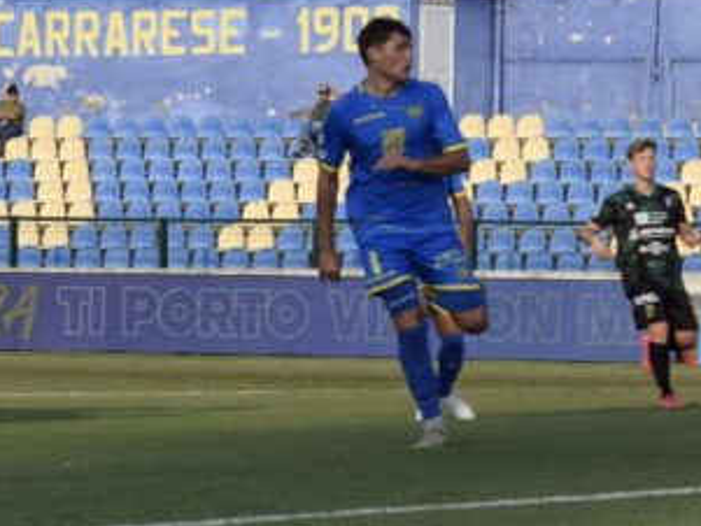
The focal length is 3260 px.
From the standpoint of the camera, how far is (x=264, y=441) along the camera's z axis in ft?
53.4

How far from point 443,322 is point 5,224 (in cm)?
2059

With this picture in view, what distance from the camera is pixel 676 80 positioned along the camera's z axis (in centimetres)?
4967

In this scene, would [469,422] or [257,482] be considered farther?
[469,422]

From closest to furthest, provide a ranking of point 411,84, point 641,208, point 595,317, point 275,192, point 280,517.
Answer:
1. point 280,517
2. point 411,84
3. point 641,208
4. point 595,317
5. point 275,192

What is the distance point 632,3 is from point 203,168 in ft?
33.1

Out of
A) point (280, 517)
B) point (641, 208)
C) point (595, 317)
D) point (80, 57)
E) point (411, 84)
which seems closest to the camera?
point (280, 517)

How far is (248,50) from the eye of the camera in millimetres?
49709

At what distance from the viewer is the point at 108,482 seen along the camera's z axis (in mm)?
13115

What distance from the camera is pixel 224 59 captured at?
49791 mm

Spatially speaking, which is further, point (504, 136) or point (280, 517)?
point (504, 136)

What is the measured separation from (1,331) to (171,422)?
1597 cm

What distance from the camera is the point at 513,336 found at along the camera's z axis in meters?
32.6

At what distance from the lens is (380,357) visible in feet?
108

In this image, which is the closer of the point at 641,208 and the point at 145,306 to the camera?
the point at 641,208

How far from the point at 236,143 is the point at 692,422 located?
24.9 m

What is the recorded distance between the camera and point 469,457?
15.0 metres

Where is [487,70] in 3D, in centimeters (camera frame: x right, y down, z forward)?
(210, -293, 5000)

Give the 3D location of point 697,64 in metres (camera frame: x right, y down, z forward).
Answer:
(5.23, -3.00, 49.50)

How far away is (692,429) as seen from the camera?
58.9 ft

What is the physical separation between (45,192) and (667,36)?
11.9 metres

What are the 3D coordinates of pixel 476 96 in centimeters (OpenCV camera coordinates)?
(190, -252, 4949)

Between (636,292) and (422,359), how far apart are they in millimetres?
6443
